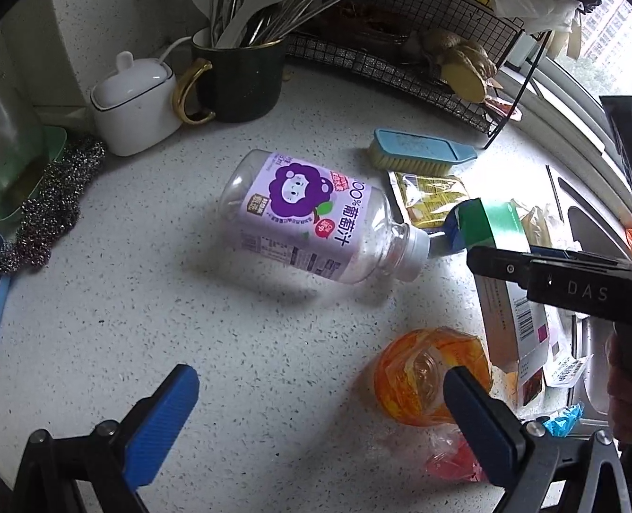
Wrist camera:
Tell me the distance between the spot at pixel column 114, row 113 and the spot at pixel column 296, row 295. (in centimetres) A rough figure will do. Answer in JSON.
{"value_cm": 21}
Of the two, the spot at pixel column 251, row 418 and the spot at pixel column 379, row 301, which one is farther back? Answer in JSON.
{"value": "spot at pixel column 379, row 301"}
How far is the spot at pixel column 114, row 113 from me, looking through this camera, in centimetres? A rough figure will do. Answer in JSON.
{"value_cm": 17}
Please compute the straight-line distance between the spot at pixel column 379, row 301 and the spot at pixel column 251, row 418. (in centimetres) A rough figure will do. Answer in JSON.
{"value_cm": 12}
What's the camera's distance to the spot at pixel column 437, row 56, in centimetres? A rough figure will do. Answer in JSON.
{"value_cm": 27}
